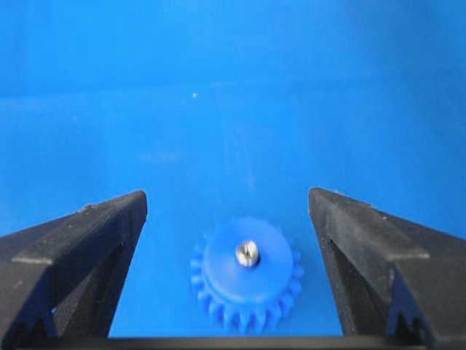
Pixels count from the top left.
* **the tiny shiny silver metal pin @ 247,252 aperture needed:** 1.2 centimetres.
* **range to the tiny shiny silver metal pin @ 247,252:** 24.9 centimetres.
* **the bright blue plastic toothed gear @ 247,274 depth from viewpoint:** 24.8 centimetres.
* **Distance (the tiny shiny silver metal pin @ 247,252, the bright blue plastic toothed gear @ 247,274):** 1.1 centimetres.
